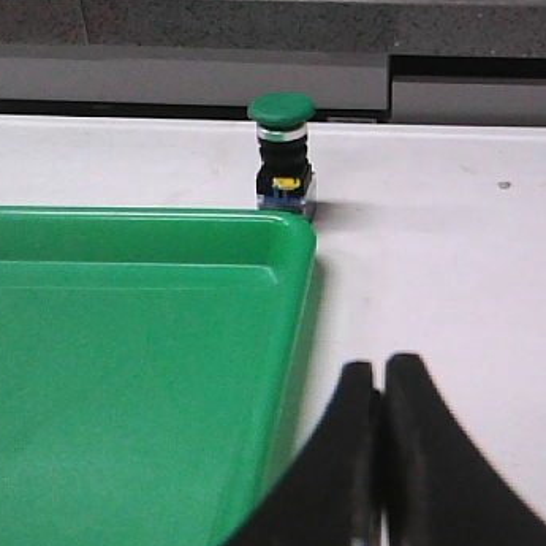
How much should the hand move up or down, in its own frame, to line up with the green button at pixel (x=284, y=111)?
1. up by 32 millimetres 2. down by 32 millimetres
2
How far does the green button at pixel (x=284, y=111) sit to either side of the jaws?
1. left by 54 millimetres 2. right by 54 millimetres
1
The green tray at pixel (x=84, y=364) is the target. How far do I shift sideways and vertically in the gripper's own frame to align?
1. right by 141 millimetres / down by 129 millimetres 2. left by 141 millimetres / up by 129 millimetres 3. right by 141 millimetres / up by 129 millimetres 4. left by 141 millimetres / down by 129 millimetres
4
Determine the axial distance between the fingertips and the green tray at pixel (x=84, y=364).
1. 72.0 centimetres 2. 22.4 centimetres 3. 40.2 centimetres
2
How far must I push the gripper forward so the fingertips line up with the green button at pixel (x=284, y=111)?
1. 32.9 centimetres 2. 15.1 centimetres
1
